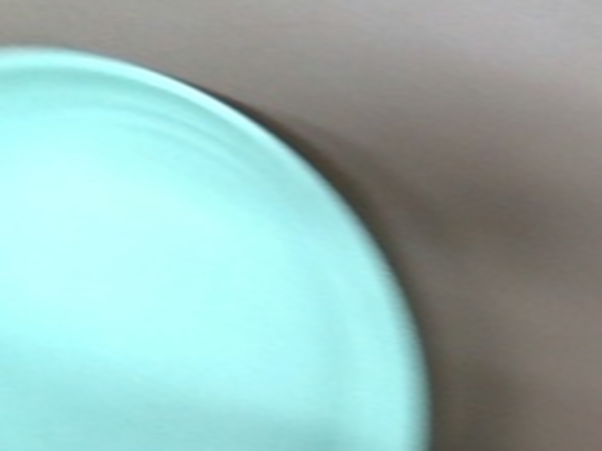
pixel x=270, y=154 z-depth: 252 millimeters
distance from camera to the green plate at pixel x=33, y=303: 294 millimeters
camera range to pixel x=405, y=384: 255 millimeters
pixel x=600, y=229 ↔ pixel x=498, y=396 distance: 61 millimeters
